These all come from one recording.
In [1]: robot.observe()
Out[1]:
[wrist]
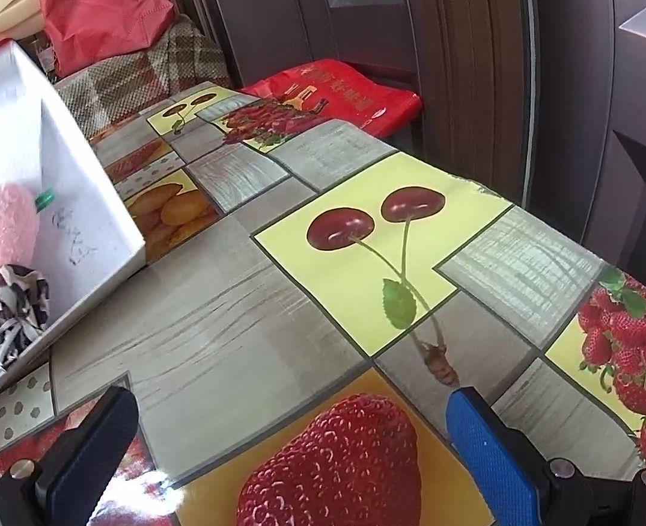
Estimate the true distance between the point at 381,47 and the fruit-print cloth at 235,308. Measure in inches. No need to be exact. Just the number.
22

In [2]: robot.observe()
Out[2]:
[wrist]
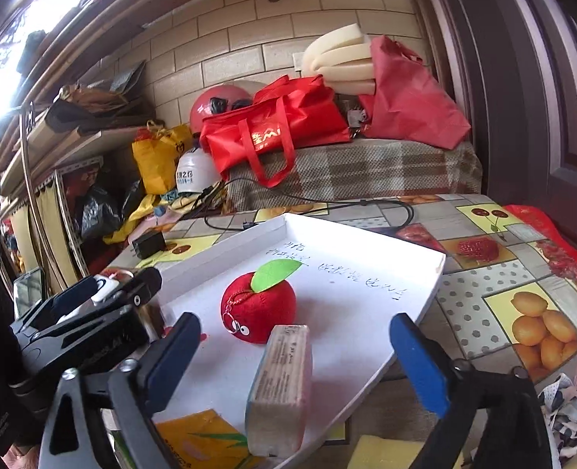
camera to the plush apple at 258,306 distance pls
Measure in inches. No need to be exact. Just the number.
7

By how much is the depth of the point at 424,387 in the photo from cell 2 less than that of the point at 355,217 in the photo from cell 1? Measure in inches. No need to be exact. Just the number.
6

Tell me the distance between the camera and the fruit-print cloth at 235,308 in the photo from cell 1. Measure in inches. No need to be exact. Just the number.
7

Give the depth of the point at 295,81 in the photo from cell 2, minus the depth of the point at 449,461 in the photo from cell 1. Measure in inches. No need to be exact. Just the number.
19

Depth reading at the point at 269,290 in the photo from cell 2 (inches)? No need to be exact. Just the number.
8

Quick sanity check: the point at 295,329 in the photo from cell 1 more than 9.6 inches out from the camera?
no

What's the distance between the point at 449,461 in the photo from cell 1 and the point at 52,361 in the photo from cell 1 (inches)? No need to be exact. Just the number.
9

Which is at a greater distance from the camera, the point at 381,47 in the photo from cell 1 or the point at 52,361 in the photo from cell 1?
point at 381,47 in the photo from cell 1

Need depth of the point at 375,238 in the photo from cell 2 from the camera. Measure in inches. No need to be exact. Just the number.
10

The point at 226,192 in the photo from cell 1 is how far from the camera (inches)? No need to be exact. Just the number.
11

